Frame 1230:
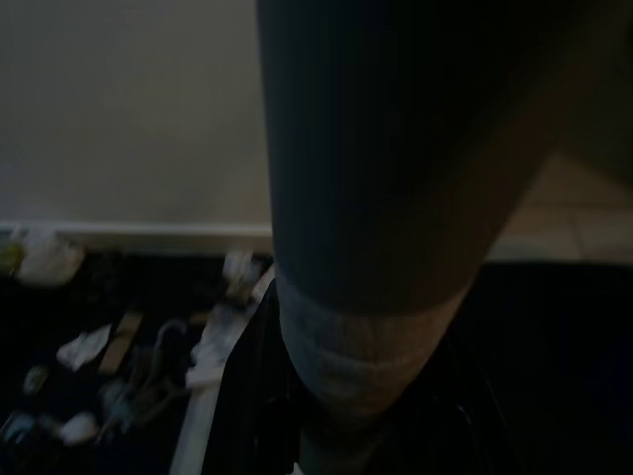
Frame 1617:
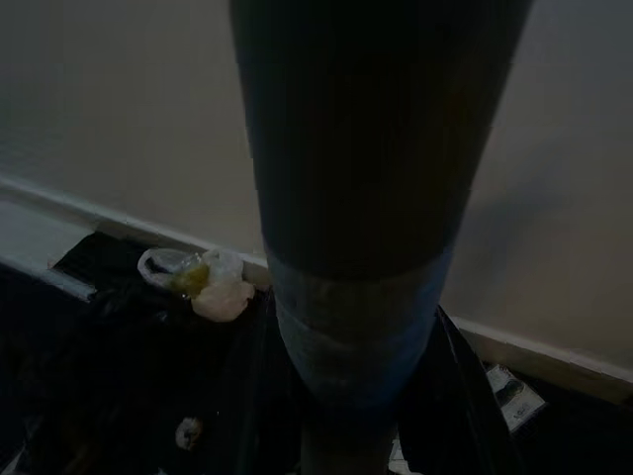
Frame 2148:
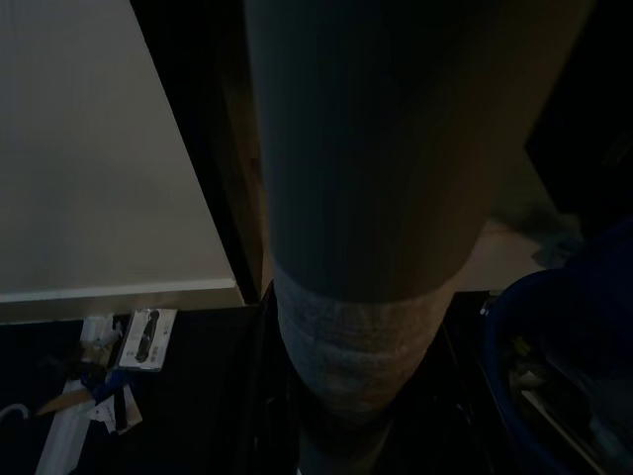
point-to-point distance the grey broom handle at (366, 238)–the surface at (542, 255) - 0.95 m.
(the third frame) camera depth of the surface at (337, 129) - 0.04 m.
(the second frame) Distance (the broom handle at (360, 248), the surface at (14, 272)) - 1.06 m.
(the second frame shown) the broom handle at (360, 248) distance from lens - 0.05 m.
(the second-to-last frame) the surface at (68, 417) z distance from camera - 0.65 m.
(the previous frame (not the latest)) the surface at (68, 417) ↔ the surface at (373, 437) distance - 0.76 m.
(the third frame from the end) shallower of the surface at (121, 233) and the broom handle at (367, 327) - The broom handle at (367, 327).
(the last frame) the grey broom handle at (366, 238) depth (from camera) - 0.05 m.
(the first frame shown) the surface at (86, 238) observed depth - 0.91 m.
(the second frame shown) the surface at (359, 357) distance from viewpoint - 0.06 m.
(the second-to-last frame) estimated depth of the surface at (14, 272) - 0.87 m.
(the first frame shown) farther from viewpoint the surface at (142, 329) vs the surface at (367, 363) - The surface at (142, 329).
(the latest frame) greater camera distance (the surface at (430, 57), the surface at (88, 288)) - The surface at (88, 288).
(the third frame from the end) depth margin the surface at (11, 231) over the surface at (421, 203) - 0.87 m.
